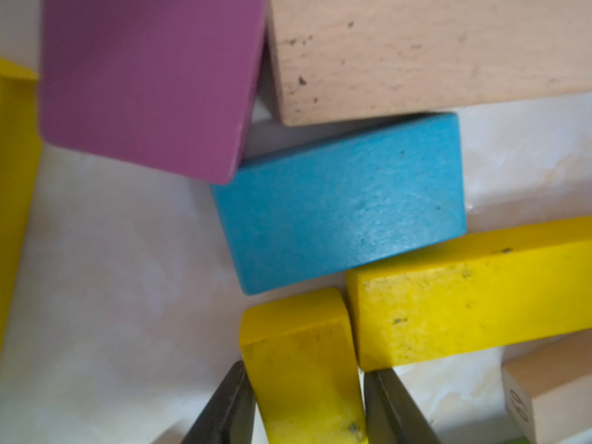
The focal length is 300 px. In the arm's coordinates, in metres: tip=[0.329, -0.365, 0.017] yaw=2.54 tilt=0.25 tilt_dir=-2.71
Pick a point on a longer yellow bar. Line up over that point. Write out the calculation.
Longer yellow bar: at (501, 285)
Going straight down, the gripper lands at: (307, 377)
Offset right in the image ≈ 0.055 m
Offset up in the image ≈ 0.032 m
Image right, in the arm's axes = (cos(yaw), sin(yaw)) = (cos(2.54), sin(2.54)) = (-0.824, 0.566)
Image up, in the arm's axes = (-sin(yaw), cos(yaw)) = (-0.566, -0.824)
Move = offset right * image right + offset up * image up = 0.055 * (-0.824, 0.566) + 0.032 * (-0.566, -0.824) = (-0.063, 0.005) m
New position = tip + move = (0.329, -0.365) + (-0.063, 0.005) = (0.266, -0.360) m
Distance to move = sqrt((-0.063)^2 + 0.005^2) = 0.063 m
Lined up already (within 0.02 m)? 0.063 >= 0.02, so no
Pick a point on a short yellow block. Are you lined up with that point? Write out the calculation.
Short yellow block: at (302, 359)
Going straight down, the gripper lands at: (307, 377)
Offset right in the image ≈ -0.003 m
Offset up in the image ≈ 0.016 m
Image right, in the arm's axes = (cos(yaw), sin(yaw)) = (cos(2.54), sin(2.54)) = (-0.824, 0.566)
Image up, in the arm's axes = (-sin(yaw), cos(yaw)) = (-0.566, -0.824)
Move = offset right * image right + offset up * image up = -0.003 * (-0.824, 0.566) + 0.016 * (-0.566, -0.824) = (-0.007, -0.015) m
New position = tip + move = (0.329, -0.365) + (-0.007, -0.015) = (0.322, -0.380) m
Distance to move = sqrt((-0.007)^2 + (-0.015)^2) = 0.017 m
Lined up (within 0.02 m)? 0.017 < 0.02, so yes
